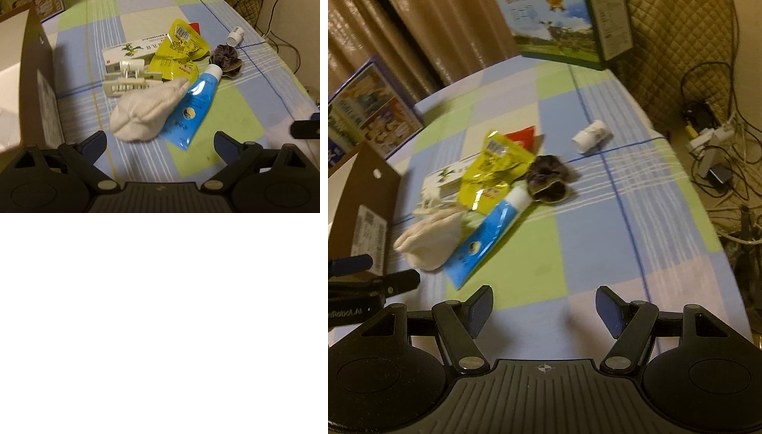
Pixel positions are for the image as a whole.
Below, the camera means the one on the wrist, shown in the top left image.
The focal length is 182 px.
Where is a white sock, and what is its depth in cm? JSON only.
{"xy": [146, 112], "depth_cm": 18.1}
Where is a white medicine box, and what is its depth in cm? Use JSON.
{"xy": [129, 50], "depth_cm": 28.5}
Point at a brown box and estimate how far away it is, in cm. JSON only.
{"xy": [34, 85], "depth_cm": 16.5}
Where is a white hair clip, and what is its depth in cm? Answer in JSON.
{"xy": [129, 81], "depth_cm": 23.6}
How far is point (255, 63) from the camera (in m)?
0.33
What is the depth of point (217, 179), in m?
0.06
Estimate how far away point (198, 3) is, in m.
0.43
